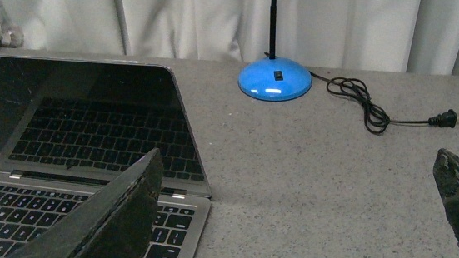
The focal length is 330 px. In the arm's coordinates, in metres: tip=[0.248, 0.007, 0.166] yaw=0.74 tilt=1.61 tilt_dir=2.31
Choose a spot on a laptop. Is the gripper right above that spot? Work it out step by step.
Laptop: pixel (90, 130)
Where the gripper would land: below the image
Offset right in the image ≈ -0.191 m
Offset up in the image ≈ 0.196 m
Image right, in the arm's axes = (cos(yaw), sin(yaw)) = (cos(0.74), sin(0.74)) = (0.738, 0.674)
Image up, in the arm's axes = (-sin(yaw), cos(yaw)) = (-0.674, 0.738)
Move = offset right × image right + offset up × image up = -0.191 × (0.738, 0.674) + 0.196 × (-0.674, 0.738) = (-0.273, 0.016) m
New position = tip + move = (0.248, 0.007) + (-0.273, 0.016) = (-0.025, 0.023) m
Length of the move = √((-0.273)² + 0.016²) = 0.273 m
Lined up (within 0.02 m)? 0.273 ≥ 0.02, so no
